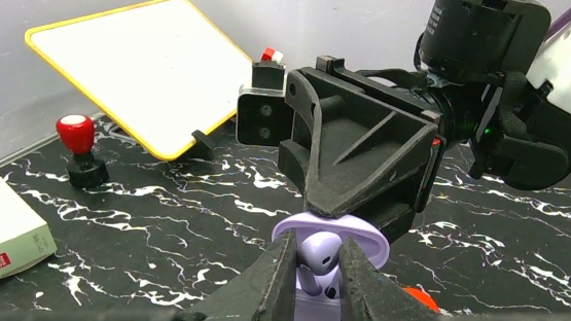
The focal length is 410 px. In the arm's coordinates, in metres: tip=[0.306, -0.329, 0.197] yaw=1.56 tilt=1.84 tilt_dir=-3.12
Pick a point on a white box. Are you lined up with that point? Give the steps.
White box: pixel (26, 239)
Where the gripper would land, going straight down: (316, 247)
Gap right in the picture ≈ -0.240 m
Gap up in the picture ≈ 0.146 m
Picture right, in the arm's axes = (cos(yaw), sin(yaw)) = (cos(1.56), sin(1.56)) = (0.011, 1.000)
Picture up, in the arm's axes = (-sin(yaw), cos(yaw)) = (-1.000, 0.011)
Move = gap right × picture right + gap up × picture up = -0.240 × (0.011, 1.000) + 0.146 × (-1.000, 0.011) = (-0.149, -0.238) m
Target = tip + move = (0.306, -0.329) + (-0.149, -0.238) = (0.157, -0.567) m
Distance to move = √((-0.149)² + (-0.238)²) = 0.281 m
Lined up (within 0.02 m)? 0.281 ≥ 0.02, so no
